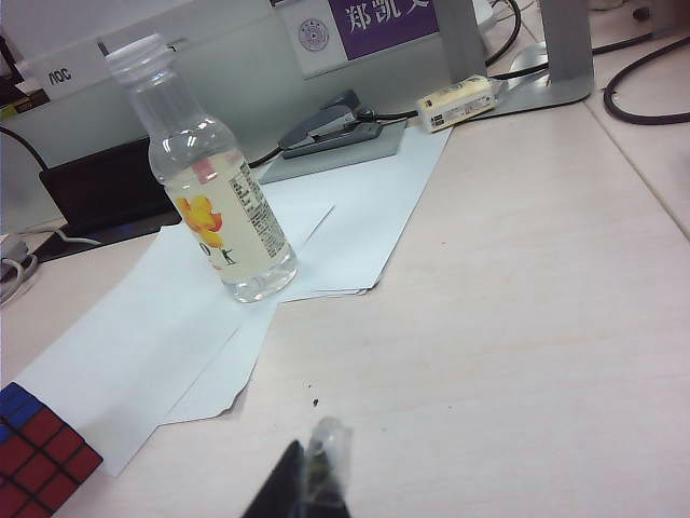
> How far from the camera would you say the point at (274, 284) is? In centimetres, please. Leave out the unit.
39.8
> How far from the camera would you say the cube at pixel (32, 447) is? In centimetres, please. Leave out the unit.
28.4
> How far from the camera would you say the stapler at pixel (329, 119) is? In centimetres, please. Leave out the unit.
60.4
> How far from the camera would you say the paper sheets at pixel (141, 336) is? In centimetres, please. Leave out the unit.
42.2
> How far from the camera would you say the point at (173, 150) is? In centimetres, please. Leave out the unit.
33.9
